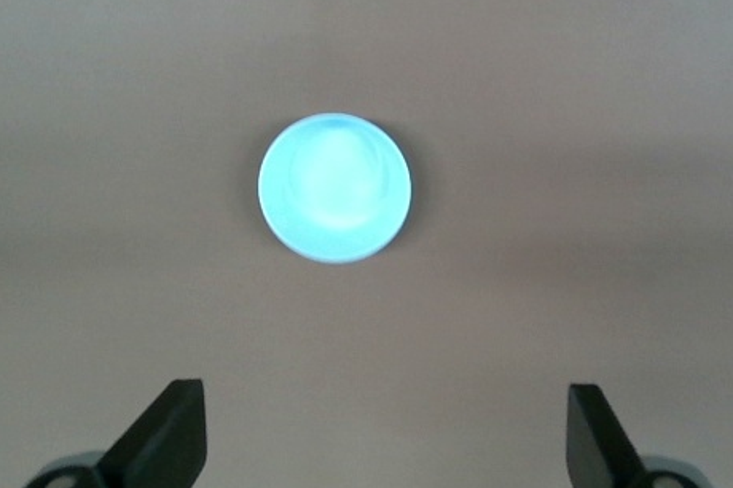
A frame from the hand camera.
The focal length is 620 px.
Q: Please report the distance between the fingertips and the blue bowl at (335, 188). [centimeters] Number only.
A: 37.3
